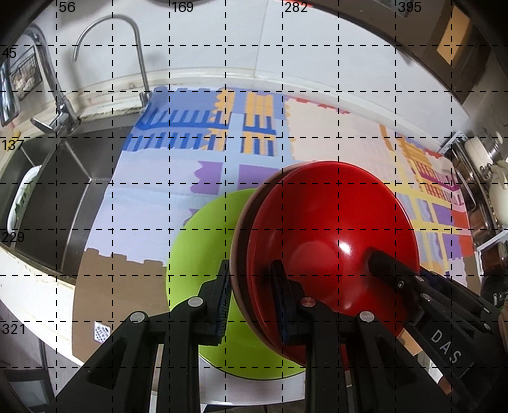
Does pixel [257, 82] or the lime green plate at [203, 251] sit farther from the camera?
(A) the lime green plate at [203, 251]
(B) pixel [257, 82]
B
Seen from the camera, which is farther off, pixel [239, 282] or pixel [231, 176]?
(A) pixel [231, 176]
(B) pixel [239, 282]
A
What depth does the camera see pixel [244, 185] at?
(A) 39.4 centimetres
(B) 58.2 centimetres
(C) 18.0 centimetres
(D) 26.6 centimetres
D
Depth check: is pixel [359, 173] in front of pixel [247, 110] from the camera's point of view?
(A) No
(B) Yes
B
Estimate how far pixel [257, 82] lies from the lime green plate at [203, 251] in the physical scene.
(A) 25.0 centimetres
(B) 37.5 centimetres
B
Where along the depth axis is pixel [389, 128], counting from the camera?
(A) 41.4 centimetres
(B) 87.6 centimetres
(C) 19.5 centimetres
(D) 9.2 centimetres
A
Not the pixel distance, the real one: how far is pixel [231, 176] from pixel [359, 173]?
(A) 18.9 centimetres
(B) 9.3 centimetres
A
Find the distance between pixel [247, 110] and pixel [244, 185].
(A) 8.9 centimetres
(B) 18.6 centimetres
B
